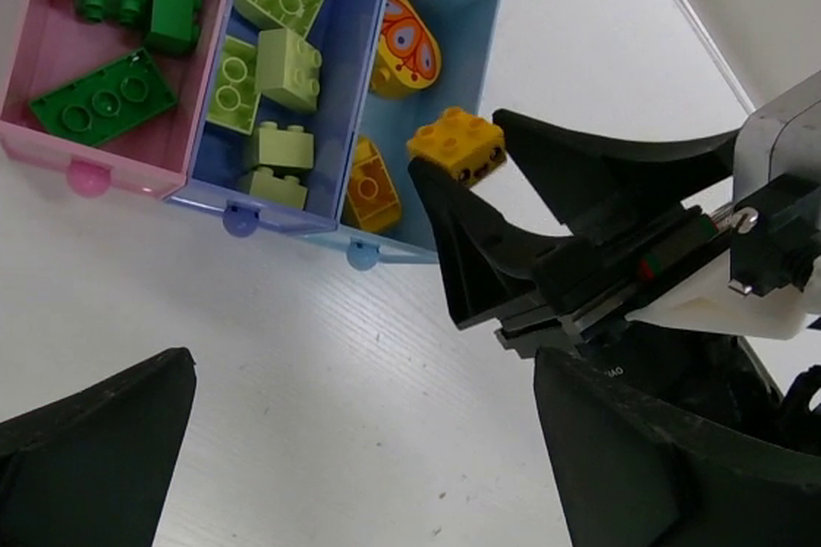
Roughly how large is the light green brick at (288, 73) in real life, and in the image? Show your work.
Real size ≈ 4.0 cm
Opposite edges: (287, 107), (291, 30)
Size in pixels = sqrt((291 - 287)^2 + (107 - 30)^2) = 77 px
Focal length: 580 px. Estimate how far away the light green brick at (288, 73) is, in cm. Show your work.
Depth = focal length * real size / size in pixels = 580 * 4.0 / 77 = 30.1 cm
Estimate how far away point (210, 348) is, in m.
0.331
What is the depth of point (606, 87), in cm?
48.6
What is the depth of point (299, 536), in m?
0.364
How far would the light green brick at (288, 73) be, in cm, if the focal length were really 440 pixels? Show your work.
Depth = focal length * real size / size in pixels = 440 * 4.0 / 77 = 22.9 cm
